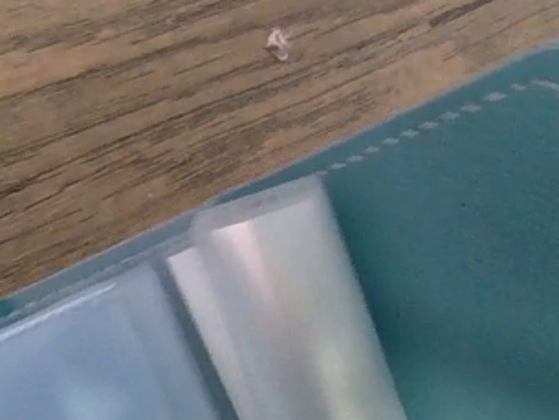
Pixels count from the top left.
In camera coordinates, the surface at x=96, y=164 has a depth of 5.0 in.
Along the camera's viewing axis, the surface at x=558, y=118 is 3.5 in out.
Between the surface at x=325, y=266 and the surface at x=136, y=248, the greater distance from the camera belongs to the surface at x=136, y=248.
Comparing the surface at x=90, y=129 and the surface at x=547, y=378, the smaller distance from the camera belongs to the surface at x=547, y=378.
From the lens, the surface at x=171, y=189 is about 5.2 in away.
